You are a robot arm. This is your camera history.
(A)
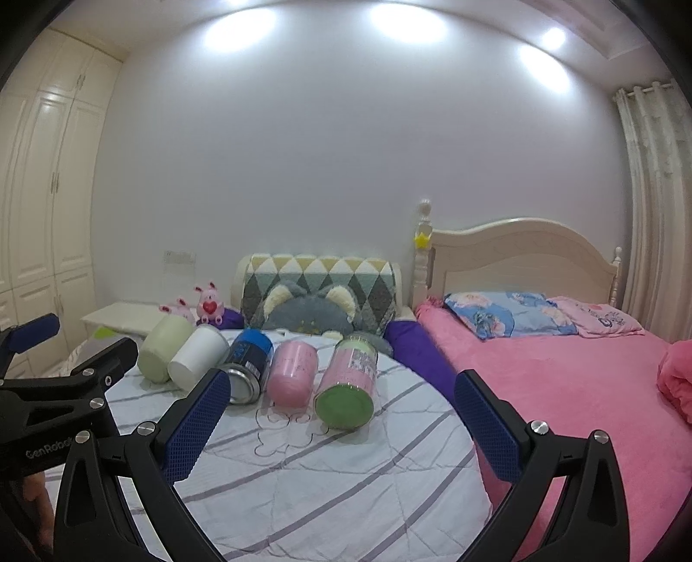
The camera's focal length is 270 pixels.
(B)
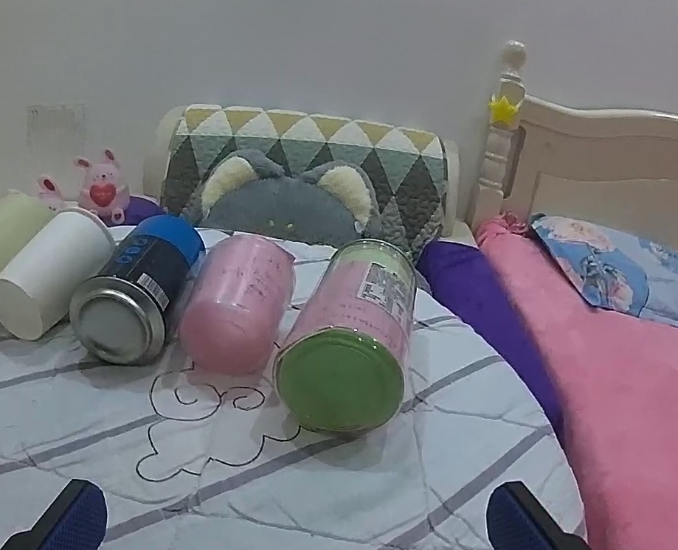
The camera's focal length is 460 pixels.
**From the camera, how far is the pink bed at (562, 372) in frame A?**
0.590 m

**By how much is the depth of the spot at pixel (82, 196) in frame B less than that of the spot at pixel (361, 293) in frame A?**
0.252 m

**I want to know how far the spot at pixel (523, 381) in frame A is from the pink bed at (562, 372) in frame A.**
0.182 m

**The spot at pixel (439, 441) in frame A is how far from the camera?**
0.245 m

